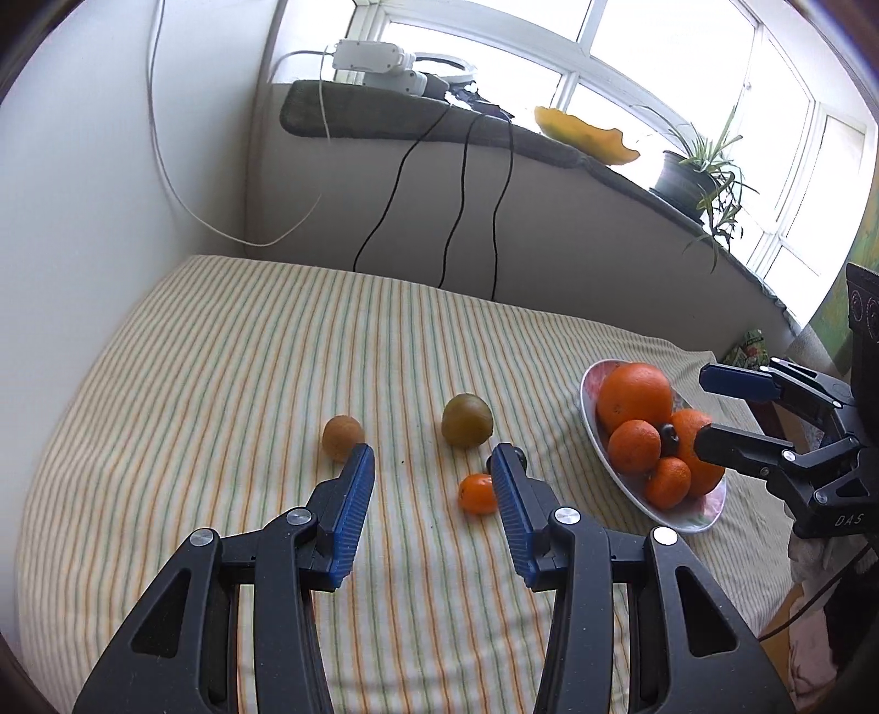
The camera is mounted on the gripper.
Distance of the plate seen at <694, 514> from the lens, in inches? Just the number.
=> 7.2
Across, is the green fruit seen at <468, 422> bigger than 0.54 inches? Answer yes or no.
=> Yes
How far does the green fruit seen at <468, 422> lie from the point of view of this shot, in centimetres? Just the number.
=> 20.2
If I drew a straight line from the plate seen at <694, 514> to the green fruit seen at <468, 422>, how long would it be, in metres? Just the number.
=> 0.199
